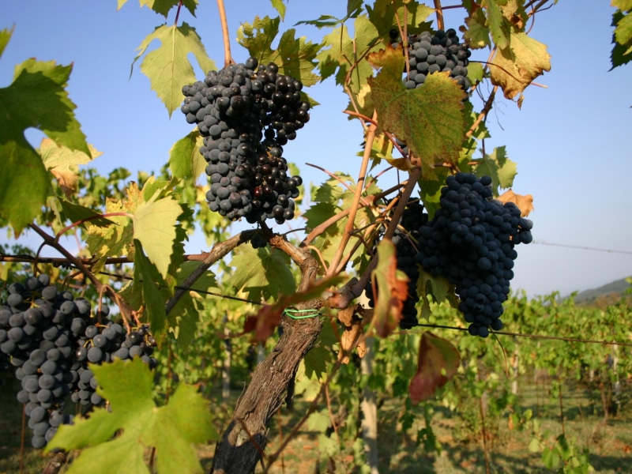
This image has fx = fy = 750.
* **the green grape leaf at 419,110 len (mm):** 142
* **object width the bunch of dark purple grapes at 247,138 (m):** 0.125
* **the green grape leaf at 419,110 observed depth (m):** 0.817
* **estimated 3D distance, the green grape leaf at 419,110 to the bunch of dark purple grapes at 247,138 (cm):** 19.4
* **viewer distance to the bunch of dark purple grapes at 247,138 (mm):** 840
